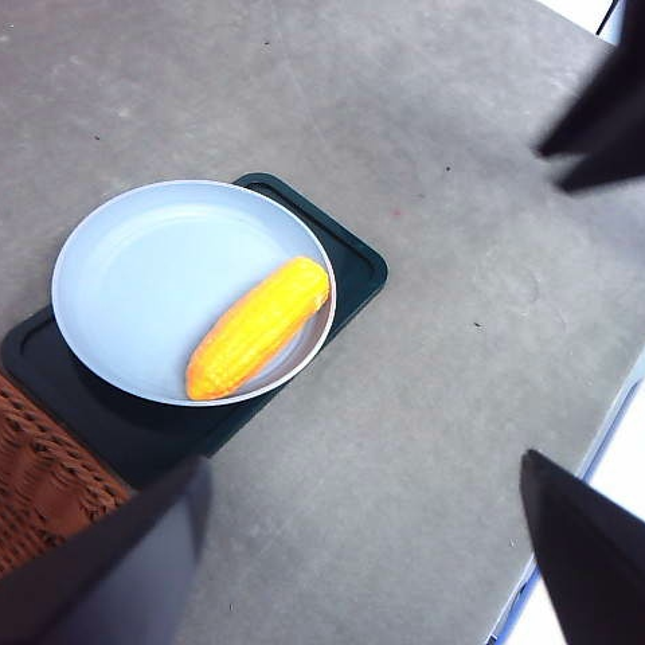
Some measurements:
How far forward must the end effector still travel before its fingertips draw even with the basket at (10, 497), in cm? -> 20.4 cm
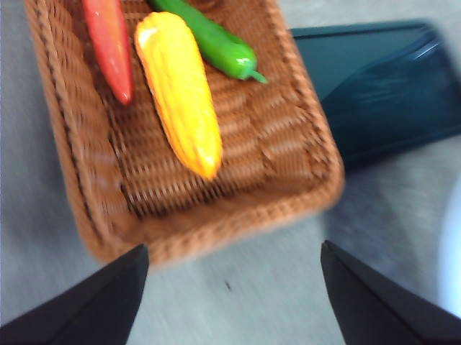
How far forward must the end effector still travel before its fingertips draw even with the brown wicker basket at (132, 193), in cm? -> 13.4 cm
